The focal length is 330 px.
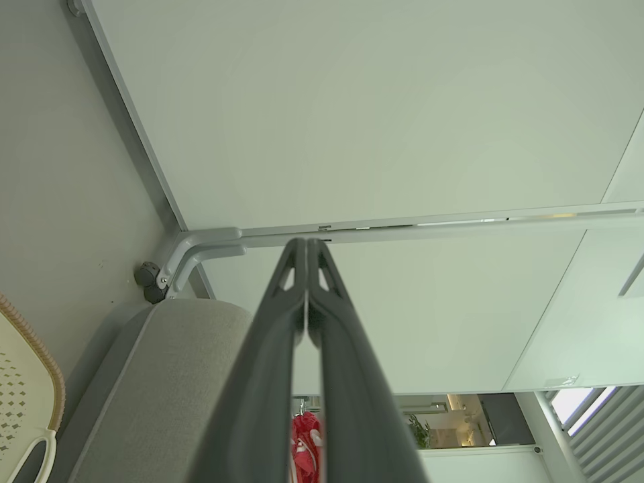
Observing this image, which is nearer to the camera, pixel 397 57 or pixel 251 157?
pixel 397 57

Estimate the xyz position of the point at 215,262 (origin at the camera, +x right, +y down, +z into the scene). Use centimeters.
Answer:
(-33.9, 6.8, 103.1)

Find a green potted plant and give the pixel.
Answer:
[421,429]

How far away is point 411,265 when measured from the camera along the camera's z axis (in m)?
1.049

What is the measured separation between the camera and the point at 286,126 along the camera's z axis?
2.464ft

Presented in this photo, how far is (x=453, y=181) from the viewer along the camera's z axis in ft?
2.812

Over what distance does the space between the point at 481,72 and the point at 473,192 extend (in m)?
0.301

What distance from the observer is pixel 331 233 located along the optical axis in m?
0.958

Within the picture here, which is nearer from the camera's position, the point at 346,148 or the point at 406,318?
the point at 346,148

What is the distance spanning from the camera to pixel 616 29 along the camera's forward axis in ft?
2.037

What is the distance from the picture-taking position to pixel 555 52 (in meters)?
0.652

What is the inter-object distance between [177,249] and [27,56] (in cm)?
53.0

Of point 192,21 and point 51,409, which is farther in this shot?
point 192,21

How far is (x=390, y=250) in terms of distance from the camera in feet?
3.313

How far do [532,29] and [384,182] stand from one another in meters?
0.419

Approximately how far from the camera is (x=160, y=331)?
2.092 feet

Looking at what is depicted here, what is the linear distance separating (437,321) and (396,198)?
576 millimetres

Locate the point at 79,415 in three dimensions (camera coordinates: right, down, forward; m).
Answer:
(-0.417, 0.302, 0.532)
